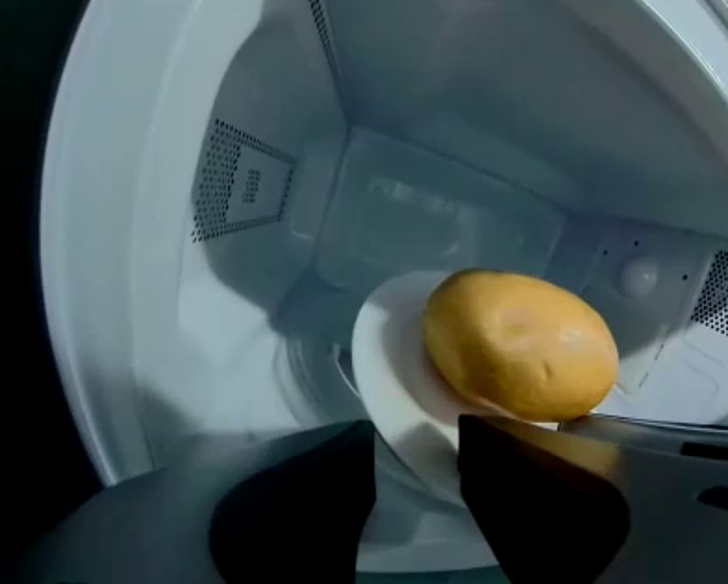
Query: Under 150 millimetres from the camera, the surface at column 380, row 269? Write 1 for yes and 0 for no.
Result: 0
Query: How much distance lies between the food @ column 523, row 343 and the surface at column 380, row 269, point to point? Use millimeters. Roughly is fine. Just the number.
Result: 199
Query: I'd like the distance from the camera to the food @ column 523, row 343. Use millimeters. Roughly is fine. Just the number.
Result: 91
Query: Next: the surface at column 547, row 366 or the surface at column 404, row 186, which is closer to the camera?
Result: surface at column 547, row 366
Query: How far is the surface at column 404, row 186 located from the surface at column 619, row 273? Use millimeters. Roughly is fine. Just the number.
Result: 219
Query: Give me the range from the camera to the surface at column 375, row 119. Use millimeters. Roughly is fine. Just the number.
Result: 219
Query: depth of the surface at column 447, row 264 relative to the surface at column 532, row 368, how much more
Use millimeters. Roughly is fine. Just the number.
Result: 192
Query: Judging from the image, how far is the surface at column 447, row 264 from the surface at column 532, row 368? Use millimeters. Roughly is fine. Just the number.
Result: 202
